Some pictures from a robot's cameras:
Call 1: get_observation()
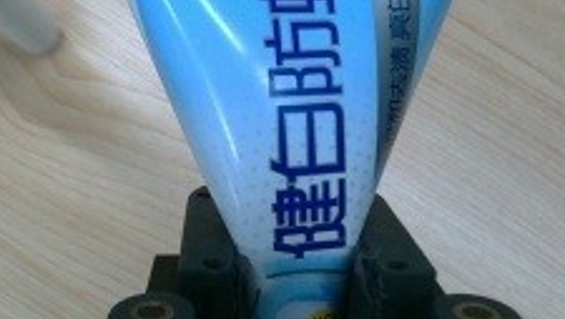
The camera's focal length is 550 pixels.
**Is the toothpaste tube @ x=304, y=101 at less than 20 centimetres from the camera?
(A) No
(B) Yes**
(B)

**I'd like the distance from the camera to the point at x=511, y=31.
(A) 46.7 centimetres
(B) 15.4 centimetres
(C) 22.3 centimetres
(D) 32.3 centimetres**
(C)

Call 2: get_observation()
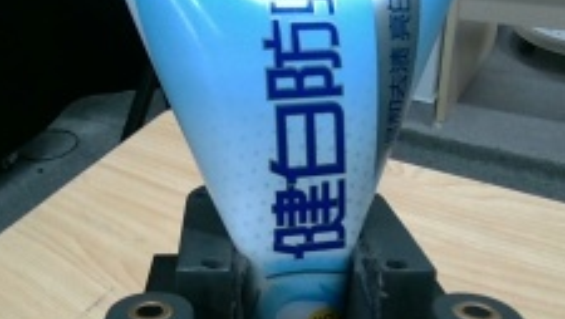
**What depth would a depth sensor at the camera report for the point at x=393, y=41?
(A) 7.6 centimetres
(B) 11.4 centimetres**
(A)

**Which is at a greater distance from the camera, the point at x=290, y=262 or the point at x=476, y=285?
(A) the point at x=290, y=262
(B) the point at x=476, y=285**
(B)

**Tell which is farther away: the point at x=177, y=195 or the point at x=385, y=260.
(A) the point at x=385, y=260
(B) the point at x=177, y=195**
(B)

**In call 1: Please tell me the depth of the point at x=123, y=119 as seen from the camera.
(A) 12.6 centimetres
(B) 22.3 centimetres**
(B)

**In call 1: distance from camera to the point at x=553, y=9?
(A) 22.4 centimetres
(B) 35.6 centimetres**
(A)

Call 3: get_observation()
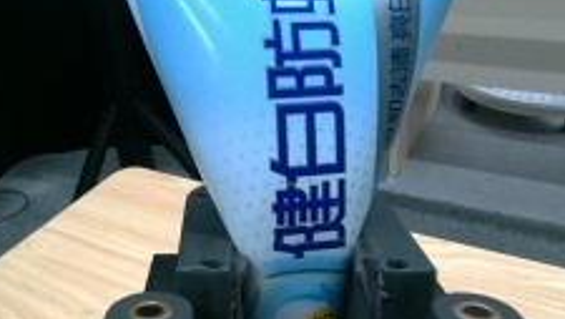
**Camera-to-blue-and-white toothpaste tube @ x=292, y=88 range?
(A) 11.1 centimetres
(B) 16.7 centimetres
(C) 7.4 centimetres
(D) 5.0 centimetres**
(C)

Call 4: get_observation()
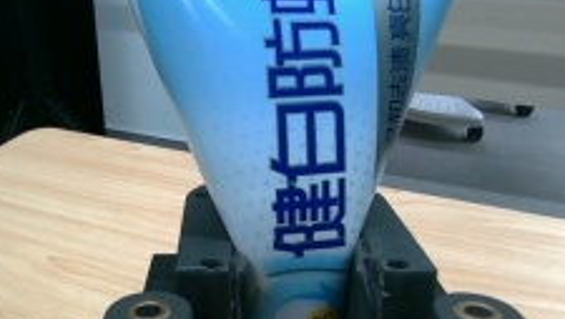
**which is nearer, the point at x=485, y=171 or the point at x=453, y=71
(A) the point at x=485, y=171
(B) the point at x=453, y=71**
(B)

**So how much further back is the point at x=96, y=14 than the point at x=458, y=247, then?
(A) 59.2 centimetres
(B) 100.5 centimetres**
(B)

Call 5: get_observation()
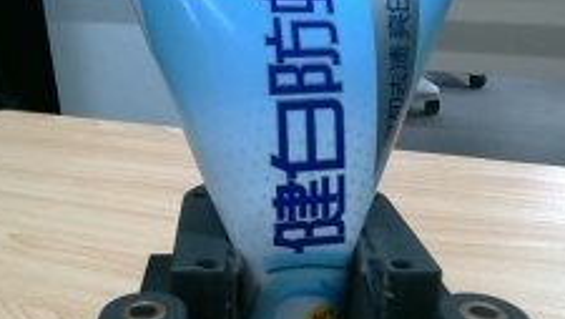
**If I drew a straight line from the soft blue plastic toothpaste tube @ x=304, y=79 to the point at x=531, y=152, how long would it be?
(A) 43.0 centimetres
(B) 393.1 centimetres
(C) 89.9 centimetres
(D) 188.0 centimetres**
(D)

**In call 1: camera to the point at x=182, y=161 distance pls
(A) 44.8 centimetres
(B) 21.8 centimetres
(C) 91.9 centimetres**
(B)

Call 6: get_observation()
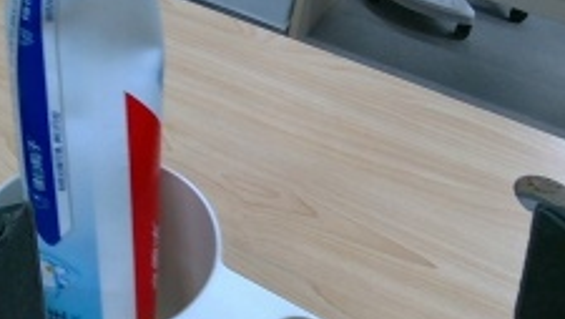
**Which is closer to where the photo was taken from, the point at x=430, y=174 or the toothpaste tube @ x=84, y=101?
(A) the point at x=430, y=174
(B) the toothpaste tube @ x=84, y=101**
(B)

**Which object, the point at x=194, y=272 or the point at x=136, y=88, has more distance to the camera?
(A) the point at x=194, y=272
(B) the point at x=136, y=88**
(A)

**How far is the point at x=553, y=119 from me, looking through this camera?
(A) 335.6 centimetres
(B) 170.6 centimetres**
(B)

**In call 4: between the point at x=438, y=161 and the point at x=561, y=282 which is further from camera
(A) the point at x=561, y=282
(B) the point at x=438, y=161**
(B)

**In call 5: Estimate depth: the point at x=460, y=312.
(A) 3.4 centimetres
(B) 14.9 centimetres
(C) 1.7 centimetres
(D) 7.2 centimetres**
(D)

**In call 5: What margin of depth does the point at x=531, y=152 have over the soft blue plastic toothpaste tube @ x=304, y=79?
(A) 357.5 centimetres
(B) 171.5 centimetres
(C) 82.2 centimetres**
(B)

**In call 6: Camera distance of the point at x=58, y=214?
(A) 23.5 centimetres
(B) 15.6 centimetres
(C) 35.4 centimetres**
(B)

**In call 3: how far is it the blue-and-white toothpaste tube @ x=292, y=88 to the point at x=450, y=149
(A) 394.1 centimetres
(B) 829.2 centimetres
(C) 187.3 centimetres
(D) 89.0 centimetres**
(C)

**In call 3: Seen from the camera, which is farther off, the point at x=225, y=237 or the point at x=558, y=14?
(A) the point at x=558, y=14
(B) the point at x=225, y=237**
(A)

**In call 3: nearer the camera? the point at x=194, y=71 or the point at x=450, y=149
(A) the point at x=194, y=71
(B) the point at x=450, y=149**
(A)

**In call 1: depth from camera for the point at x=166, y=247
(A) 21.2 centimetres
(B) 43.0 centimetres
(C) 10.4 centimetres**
(A)

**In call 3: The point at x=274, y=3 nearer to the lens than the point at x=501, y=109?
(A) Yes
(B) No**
(A)

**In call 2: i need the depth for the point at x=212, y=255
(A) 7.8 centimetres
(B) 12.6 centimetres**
(A)

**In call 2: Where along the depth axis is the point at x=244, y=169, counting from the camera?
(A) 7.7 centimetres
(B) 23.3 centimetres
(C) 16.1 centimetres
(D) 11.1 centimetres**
(A)

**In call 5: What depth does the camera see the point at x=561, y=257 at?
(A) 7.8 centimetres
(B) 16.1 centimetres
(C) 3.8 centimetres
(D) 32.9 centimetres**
(D)

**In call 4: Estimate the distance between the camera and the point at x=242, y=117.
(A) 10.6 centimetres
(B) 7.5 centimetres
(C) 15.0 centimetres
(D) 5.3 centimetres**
(B)

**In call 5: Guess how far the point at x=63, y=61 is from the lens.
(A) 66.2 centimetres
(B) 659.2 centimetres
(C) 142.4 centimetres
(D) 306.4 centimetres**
(C)

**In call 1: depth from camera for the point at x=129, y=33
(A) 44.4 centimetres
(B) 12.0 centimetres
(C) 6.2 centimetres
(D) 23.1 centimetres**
(D)

